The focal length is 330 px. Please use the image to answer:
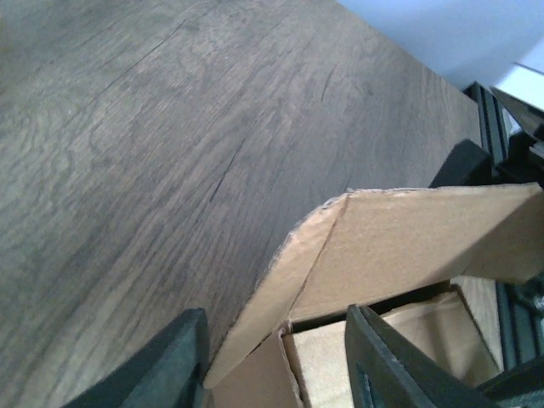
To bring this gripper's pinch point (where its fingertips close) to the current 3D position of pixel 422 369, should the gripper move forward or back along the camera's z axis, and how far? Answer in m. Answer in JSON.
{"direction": "back", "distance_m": 0.036}

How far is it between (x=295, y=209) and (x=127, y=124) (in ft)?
0.482

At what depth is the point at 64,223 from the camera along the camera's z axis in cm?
20.0

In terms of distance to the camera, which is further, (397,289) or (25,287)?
(25,287)

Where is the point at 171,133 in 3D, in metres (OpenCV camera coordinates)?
(-0.083, -0.059, 0.264)

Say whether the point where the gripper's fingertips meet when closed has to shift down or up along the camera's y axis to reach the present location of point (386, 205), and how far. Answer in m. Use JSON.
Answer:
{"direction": "up", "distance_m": 0.035}

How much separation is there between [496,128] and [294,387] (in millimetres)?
582

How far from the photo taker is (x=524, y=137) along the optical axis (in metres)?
0.163

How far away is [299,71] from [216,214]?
21.7 cm

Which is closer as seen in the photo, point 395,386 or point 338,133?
point 395,386

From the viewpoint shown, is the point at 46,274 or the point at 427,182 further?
the point at 427,182

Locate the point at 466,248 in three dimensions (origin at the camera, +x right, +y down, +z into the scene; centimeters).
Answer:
(8.6, 1.9, 14.8)

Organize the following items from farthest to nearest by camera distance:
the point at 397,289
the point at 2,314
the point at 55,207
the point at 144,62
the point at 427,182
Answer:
1. the point at 427,182
2. the point at 144,62
3. the point at 55,207
4. the point at 2,314
5. the point at 397,289

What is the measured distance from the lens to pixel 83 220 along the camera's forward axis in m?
0.206

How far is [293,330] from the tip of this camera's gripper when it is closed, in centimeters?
3.4

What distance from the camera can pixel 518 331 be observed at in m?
0.327

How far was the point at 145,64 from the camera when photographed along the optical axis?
28.5 centimetres

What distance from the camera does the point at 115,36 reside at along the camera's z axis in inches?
11.25

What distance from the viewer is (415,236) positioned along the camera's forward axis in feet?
0.392

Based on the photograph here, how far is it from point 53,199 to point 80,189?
0.054ft

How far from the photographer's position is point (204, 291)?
21.7cm

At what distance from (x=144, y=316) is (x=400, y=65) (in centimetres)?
48.3

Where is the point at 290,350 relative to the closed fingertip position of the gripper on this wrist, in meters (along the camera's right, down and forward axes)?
(0.004, 0.015, 0.019)

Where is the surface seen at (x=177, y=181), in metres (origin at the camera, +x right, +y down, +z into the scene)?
(-0.073, -0.019, 0.246)

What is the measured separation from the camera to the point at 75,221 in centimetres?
20.3

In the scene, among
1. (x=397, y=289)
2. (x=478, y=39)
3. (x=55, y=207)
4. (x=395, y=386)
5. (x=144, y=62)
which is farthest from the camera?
(x=478, y=39)

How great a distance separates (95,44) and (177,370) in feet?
0.961
